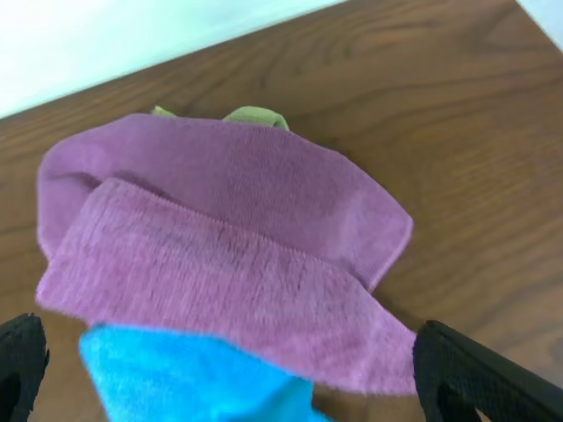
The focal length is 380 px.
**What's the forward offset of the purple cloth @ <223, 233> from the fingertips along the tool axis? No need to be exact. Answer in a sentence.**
Ignoring sideways offset, the purple cloth @ <223, 233> is ahead of the fingertips along the approach axis by 12cm.

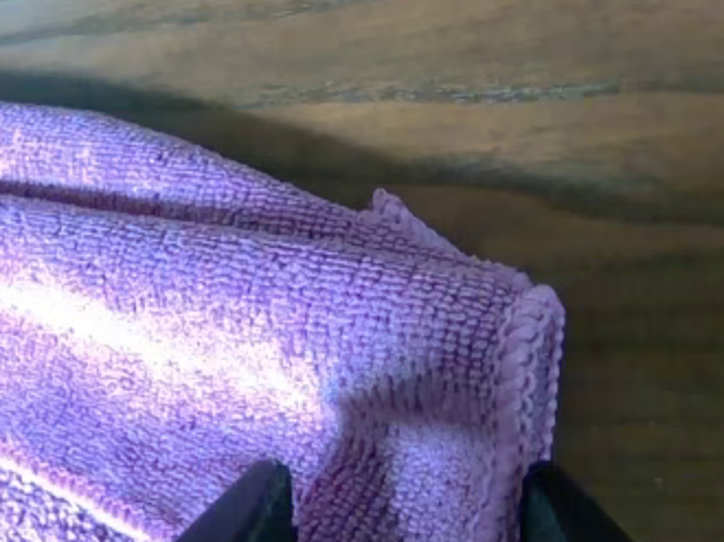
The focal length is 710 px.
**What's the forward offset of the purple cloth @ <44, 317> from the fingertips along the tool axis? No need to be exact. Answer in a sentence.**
Ignoring sideways offset, the purple cloth @ <44, 317> is ahead of the fingertips along the approach axis by 5cm.

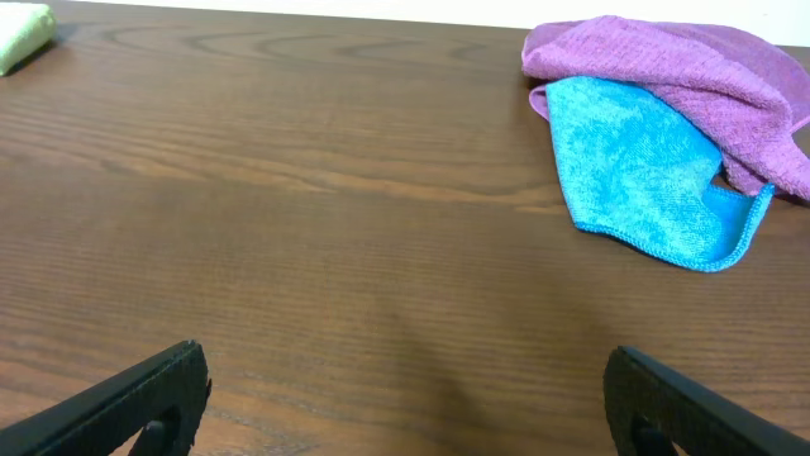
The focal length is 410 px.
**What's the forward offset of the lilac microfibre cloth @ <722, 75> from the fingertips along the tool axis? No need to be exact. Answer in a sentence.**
Ignoring sideways offset, the lilac microfibre cloth @ <722, 75> is ahead of the fingertips along the approach axis by 27cm.

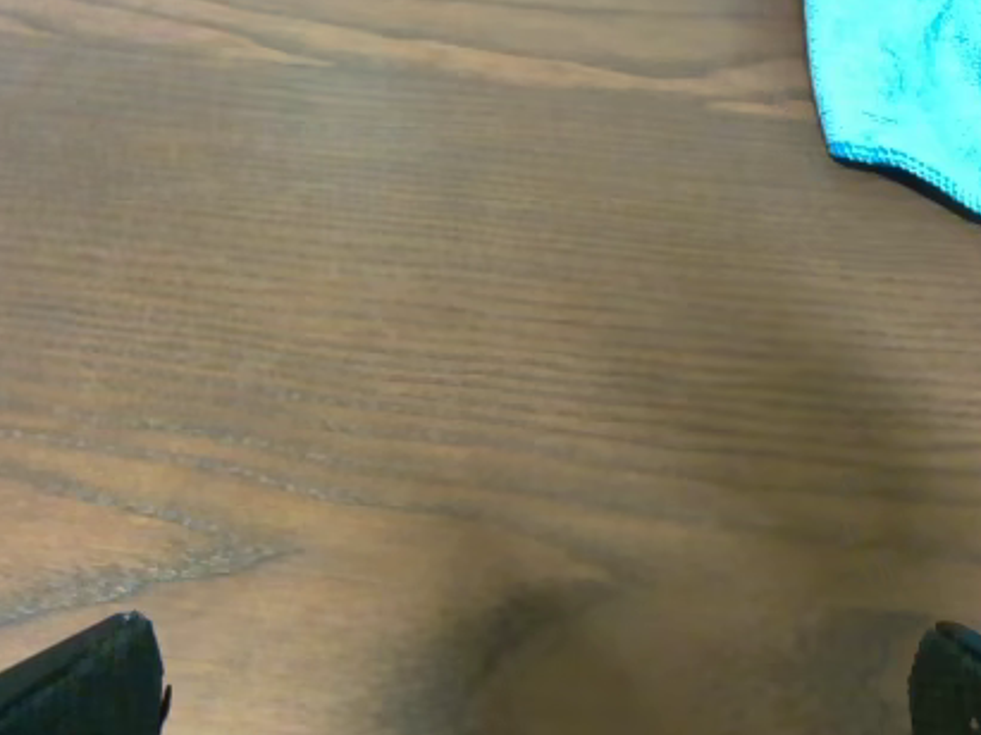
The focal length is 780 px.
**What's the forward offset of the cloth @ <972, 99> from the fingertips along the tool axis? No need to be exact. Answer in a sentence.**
Ignoring sideways offset, the cloth @ <972, 99> is ahead of the fingertips along the approach axis by 22cm.

